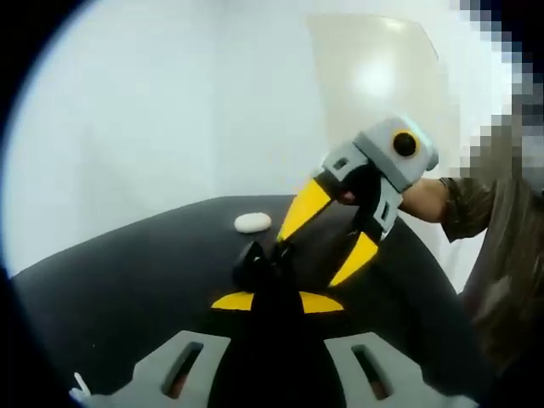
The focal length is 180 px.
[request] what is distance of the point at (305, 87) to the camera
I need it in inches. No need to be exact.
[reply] 22 in
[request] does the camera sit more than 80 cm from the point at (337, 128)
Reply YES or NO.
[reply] NO
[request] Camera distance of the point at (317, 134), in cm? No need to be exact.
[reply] 60 cm
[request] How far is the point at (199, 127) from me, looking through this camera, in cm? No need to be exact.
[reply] 66 cm
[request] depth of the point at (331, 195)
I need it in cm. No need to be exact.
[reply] 13 cm
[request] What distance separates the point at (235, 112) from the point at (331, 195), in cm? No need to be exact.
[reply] 73 cm
